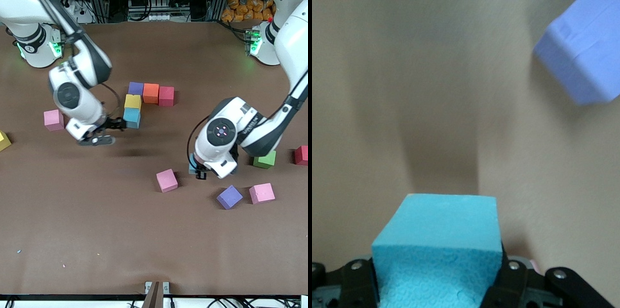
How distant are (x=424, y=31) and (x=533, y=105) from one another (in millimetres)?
115

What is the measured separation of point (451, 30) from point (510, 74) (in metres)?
0.063

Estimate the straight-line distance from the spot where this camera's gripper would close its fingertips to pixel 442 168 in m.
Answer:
0.089

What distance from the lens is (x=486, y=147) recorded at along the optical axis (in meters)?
0.230

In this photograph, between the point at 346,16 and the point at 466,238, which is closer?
the point at 466,238

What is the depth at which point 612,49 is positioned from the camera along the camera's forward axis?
0.510 feet

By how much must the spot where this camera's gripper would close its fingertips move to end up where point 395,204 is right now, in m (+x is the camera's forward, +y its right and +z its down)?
(0.083, -0.057, -0.013)

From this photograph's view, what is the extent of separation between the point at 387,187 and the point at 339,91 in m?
0.102

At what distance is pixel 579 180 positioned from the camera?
22.9 centimetres

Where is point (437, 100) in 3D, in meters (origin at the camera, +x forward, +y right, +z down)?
(0.226, -0.026, -0.049)

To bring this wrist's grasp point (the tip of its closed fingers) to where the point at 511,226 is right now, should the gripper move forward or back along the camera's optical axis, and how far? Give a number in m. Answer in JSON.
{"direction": "forward", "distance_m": 0.078}

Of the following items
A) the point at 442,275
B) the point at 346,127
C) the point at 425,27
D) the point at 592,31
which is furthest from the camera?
the point at 346,127

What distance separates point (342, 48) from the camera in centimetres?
22.4

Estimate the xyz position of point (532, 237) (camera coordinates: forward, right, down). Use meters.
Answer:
(0.242, 0.065, 0.081)

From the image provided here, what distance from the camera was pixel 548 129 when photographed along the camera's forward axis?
0.732 ft

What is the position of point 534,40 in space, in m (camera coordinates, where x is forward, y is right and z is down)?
(0.212, 0.058, -0.097)

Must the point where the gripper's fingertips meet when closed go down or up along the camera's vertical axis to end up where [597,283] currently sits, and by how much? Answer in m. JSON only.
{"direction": "down", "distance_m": 0.064}

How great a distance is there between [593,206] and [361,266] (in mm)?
206

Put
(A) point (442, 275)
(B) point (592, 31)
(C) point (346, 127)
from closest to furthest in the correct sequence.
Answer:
(A) point (442, 275) → (B) point (592, 31) → (C) point (346, 127)

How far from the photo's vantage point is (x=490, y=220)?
133 mm

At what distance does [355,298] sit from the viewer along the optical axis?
0.277 ft

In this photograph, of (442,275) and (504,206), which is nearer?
(442,275)

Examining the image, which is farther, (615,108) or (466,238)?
(615,108)

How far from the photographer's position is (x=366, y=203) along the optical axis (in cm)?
24.9

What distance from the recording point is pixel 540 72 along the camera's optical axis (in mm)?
215

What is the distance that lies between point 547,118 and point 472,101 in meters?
0.068
